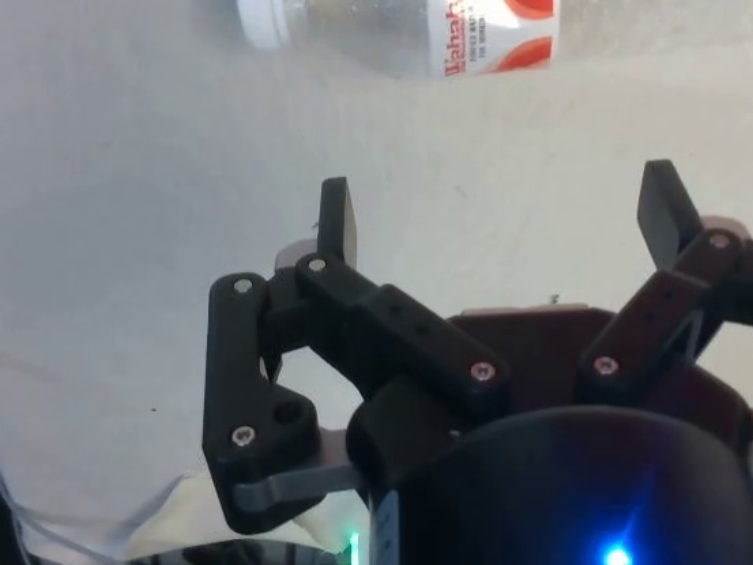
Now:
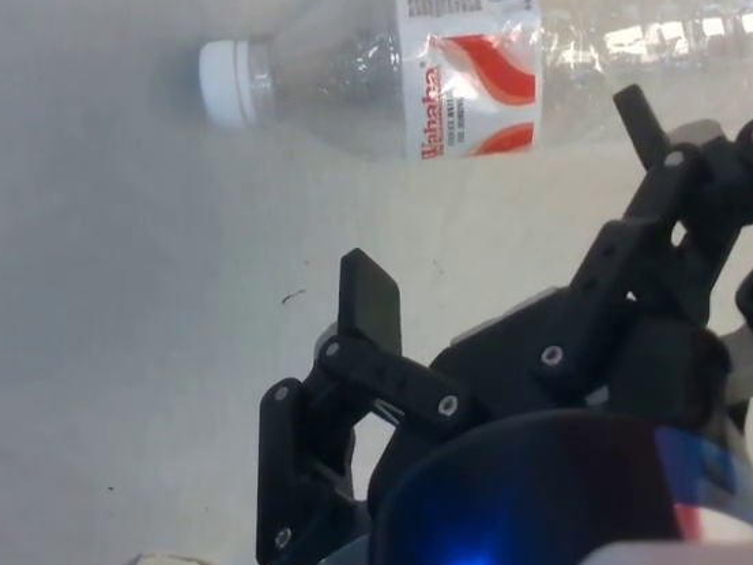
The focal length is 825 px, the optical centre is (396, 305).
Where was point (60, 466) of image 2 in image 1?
[105, 388]
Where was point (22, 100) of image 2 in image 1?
[68, 28]
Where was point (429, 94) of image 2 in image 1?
[452, 9]
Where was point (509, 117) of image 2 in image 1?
[528, 32]
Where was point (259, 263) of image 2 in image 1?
[290, 187]
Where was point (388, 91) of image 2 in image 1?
[414, 8]
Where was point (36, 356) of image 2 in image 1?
[82, 280]
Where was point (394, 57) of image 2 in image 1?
out of view
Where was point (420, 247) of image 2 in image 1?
[443, 170]
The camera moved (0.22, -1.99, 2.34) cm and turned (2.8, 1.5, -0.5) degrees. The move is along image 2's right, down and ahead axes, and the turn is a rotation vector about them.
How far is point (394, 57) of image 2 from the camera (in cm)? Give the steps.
Same point in image 1: out of view, so can't triangulate
Depth by eye ≈ 28.3 cm
